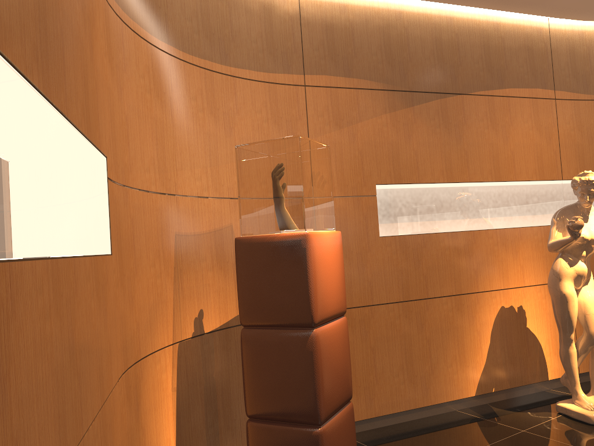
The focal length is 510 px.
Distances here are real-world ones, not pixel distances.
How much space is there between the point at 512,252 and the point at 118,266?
342cm

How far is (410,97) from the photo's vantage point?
13.6 ft

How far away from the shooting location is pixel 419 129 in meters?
4.15

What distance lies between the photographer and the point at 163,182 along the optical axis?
287 centimetres

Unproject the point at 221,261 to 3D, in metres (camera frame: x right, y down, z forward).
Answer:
(-0.48, 0.25, 3.29)

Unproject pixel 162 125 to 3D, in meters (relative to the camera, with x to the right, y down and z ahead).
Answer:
(-0.76, -0.55, 2.90)

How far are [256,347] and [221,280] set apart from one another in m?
0.69

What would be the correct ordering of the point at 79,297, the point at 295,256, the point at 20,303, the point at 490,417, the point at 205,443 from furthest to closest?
the point at 490,417 > the point at 205,443 > the point at 295,256 > the point at 79,297 > the point at 20,303

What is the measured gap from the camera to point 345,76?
393 cm

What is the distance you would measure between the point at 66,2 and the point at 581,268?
3779 mm

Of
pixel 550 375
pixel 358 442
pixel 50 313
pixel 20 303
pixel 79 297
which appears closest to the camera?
pixel 20 303

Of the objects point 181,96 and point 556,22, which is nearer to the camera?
point 181,96

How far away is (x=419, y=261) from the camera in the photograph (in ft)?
13.4

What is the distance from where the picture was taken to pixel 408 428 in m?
3.87

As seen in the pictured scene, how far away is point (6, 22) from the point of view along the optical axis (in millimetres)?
1041

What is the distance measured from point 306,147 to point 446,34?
7.61 ft

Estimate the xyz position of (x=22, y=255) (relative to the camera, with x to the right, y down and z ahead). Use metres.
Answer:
(-0.57, 0.07, 1.07)

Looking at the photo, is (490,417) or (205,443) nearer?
(205,443)

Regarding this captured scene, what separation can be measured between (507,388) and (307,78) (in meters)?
3.03

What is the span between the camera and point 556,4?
4.36 m

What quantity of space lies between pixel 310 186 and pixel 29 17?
5.57 ft

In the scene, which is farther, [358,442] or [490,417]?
[490,417]

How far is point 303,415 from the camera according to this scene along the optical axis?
2591mm
